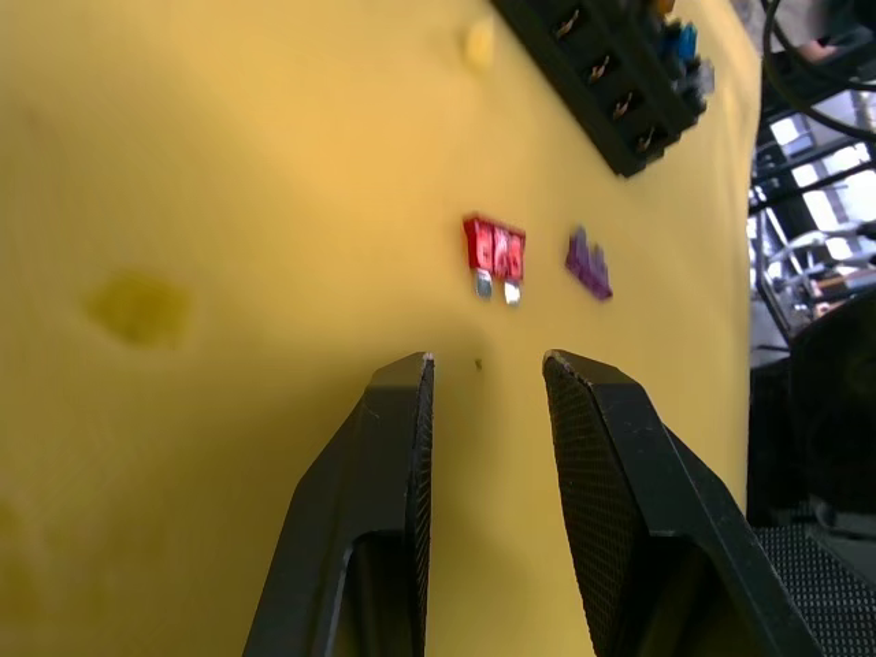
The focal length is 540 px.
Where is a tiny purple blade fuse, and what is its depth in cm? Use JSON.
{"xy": [585, 263], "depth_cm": 15.4}
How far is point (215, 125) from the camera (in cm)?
9.2
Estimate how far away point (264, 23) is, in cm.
10.6
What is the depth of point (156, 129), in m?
0.085
